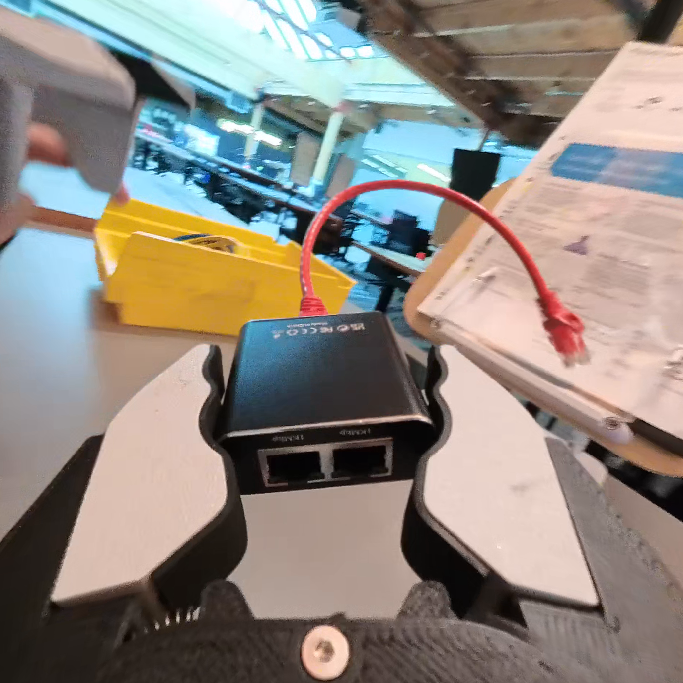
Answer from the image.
How much distance separates the camera from point column 18, row 571 in m? Tell me briefly. Roughly 0.057 m from the viewpoint.
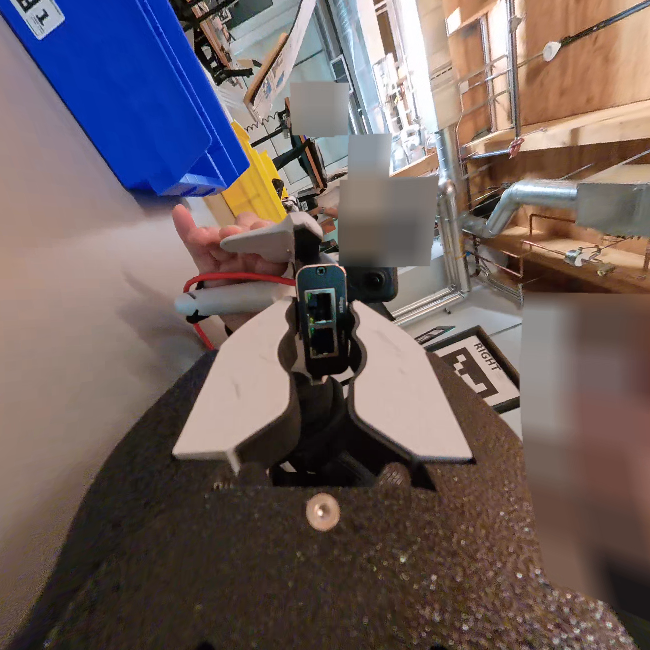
How much distance separates the camera from the blue bin at column 123, row 88 in m? Tell me briefly. Roughly 0.232 m from the viewpoint.
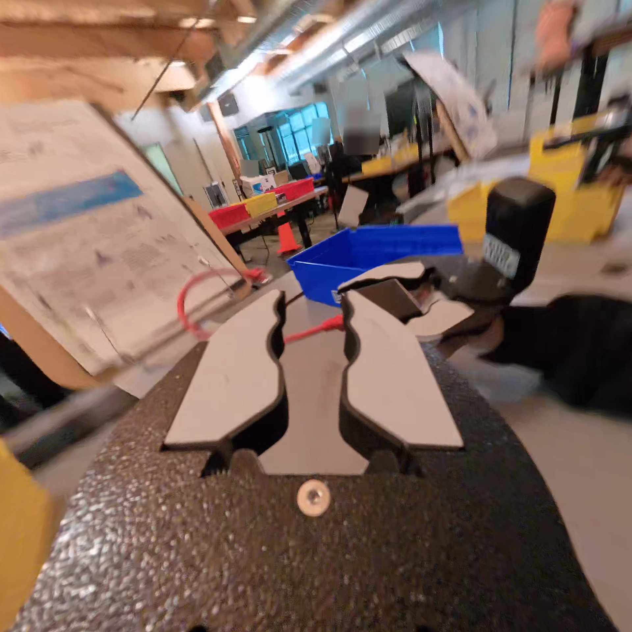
How much distance separates the camera from the free plug at column 255, row 274 in m? Tell me briefly. Roughly 0.571 m from the viewpoint.
